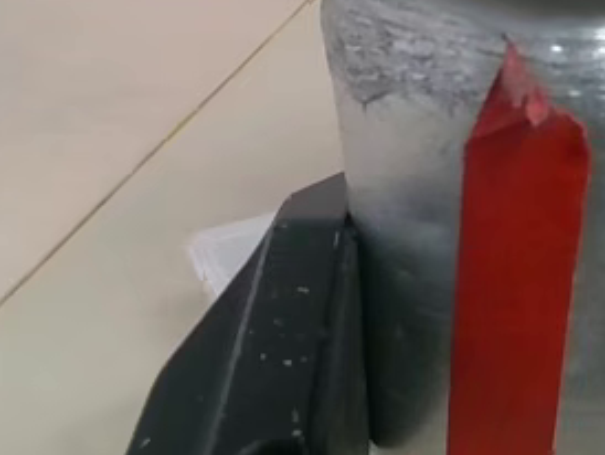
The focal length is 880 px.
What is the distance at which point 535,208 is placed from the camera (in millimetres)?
59

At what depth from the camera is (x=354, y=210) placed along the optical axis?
7.8cm

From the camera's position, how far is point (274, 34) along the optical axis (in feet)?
1.52

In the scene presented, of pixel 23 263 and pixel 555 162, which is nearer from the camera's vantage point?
pixel 555 162

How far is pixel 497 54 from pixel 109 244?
274 millimetres

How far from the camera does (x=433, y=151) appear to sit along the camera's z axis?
0.07 meters

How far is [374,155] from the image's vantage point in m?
0.07

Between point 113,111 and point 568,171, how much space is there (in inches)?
14.33

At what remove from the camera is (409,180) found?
0.226ft

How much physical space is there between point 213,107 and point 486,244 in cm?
34.9

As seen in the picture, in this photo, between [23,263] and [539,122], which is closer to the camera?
[539,122]

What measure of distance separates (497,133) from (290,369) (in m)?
0.02

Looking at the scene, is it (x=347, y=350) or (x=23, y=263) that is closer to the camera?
(x=347, y=350)

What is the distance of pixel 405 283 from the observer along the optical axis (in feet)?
0.24

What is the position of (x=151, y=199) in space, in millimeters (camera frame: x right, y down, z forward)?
(-56, -11, 342)

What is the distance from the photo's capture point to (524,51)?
0.06m

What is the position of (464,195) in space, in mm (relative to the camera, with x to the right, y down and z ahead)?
(11, -2, 61)

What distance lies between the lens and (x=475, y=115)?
62 mm

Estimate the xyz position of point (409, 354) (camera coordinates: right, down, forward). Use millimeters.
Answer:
(9, 11, 77)
